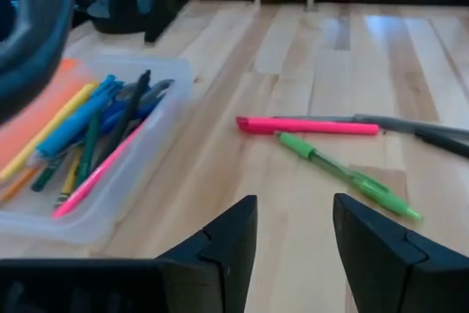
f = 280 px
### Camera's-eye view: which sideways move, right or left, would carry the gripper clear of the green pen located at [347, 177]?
Left

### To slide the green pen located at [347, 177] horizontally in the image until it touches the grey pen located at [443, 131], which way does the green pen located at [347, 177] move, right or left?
Right

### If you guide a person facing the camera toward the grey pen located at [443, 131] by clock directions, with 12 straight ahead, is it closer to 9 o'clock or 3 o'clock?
9 o'clock

